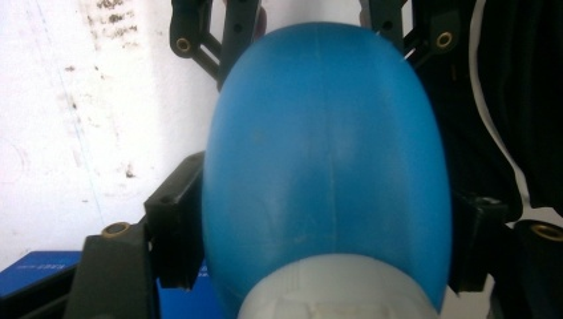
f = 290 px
> Compute the depth of the white cap at (339,290) in camera coordinates. (in inches)
roughly 2.1 inches
> How far off is the spot at (186,61) from whoever took this picture in inches?
roughly 9.4 inches
> how far away is the bottle at (325,165) from the camera in this shot
(in inches)
roughly 2.4 inches
> Taking 2 inches as the threshold, is the spot at (279,231) beyond it from the camera? True or false?
true
